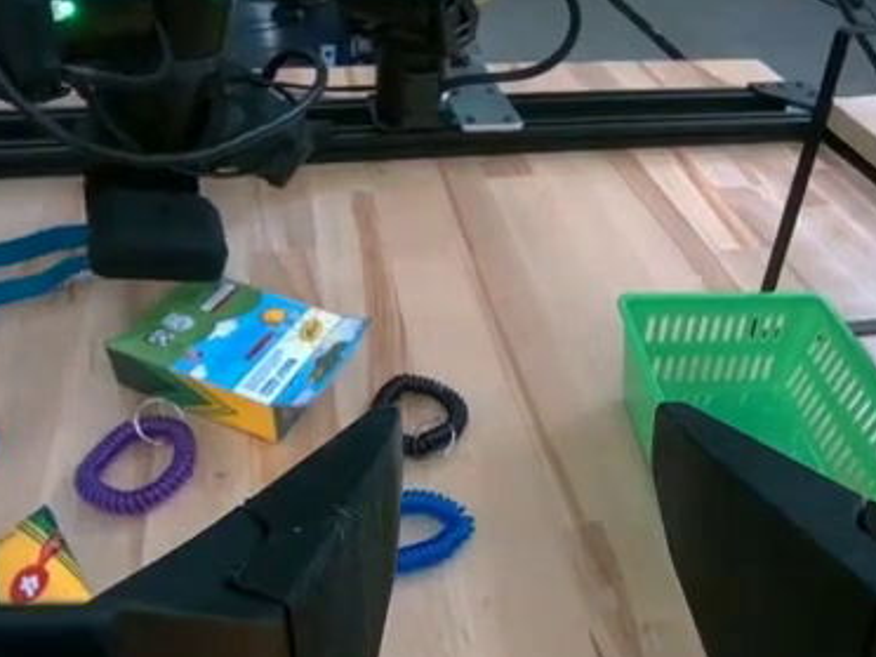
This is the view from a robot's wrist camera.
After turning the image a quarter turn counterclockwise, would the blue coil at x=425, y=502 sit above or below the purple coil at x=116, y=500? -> above
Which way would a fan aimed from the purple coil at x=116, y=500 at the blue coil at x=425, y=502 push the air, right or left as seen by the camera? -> right
